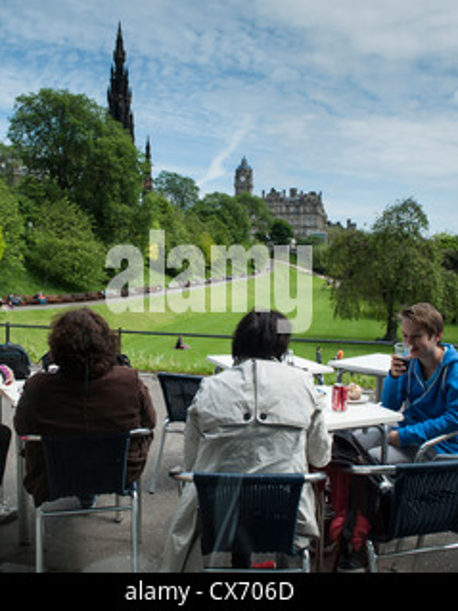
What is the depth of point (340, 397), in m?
3.557
